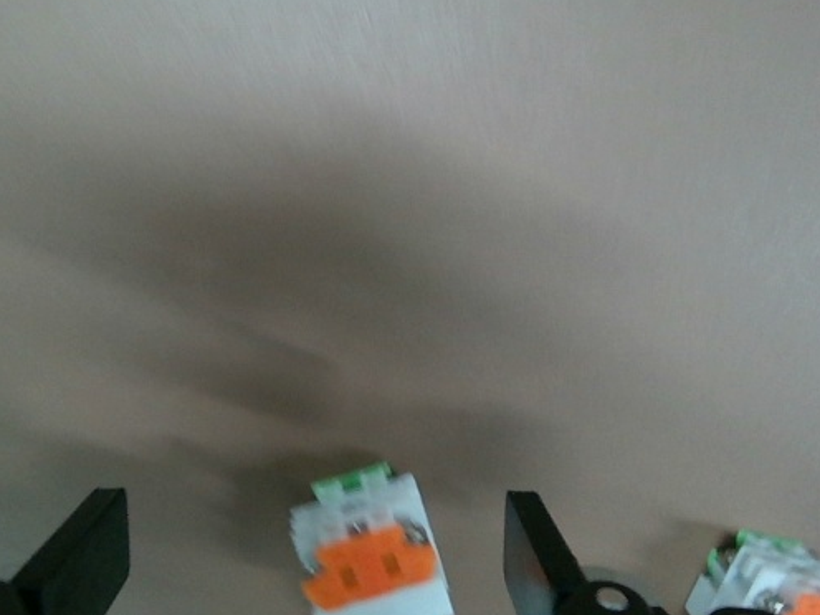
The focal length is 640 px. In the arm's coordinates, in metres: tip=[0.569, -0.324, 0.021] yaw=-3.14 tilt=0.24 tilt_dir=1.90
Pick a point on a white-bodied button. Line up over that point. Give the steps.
White-bodied button: at (371, 562)
Where the gripper would land: (316, 444)
Gap right in the picture ~ 0.013 m
Gap up in the picture ~ -0.020 m
Picture right, in the arm's axes = (cos(yaw), sin(yaw)) = (cos(-3.14), sin(-3.14)) = (-1.000, -0.002)
Picture up, in the arm's axes = (-sin(yaw), cos(yaw)) = (0.002, -1.000)
Move = gap right * picture right + gap up * picture up = 0.013 * (-1.000, -0.002) + (-0.020) * (0.002, -1.000) = (-0.013, 0.020) m
Goal = tip + move = (0.569, -0.324) + (-0.013, 0.020) = (0.556, -0.304) m
Distance to move = sqrt((-0.013)**2 + 0.020**2) = 0.024 m
Lined up before the move (within 0.02 m)? 0.024 >= 0.02, so no
